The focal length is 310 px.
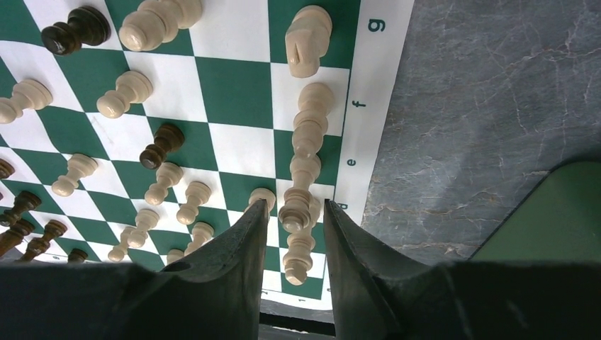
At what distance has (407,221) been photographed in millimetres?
200

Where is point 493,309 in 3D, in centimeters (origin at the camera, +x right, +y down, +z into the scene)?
(2.0, 1.4, 3.1)

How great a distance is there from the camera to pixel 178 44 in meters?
0.142

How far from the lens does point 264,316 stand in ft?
1.125

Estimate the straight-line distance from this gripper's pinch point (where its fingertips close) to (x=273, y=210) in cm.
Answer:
6.4

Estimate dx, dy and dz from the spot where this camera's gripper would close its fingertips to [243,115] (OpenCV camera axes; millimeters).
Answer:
(-28, -47, 14)

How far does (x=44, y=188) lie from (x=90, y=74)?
135 mm

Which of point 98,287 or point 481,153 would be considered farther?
point 481,153

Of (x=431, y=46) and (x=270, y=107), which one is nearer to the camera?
(x=431, y=46)

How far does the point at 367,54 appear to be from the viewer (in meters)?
0.132

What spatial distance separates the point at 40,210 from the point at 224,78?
0.229 meters

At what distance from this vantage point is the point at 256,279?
0.359 feet

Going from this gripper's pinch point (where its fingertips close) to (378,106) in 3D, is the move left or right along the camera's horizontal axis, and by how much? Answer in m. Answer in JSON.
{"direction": "right", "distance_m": 0.040}

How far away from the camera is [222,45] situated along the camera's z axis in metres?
0.139

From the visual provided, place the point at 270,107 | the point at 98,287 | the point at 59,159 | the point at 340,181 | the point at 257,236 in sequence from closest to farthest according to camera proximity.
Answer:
the point at 98,287, the point at 257,236, the point at 270,107, the point at 340,181, the point at 59,159

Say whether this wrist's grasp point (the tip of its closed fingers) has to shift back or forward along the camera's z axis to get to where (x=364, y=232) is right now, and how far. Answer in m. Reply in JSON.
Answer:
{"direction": "back", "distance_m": 0.048}

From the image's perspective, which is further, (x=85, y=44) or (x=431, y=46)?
(x=85, y=44)

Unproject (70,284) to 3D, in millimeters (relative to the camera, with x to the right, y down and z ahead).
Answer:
(-25, 12, 33)

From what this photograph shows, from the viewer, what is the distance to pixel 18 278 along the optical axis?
0.109ft

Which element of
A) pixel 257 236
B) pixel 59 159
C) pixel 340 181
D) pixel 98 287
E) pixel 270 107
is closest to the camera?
pixel 98 287

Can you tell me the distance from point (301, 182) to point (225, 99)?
0.058 metres

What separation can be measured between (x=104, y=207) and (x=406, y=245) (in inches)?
9.19

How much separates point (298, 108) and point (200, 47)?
0.176 feet

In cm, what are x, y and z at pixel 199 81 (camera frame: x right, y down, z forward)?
(-5.0, -4.5, 15.3)

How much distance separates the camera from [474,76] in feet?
0.435

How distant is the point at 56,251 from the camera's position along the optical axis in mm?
306

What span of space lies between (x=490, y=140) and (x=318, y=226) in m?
0.117
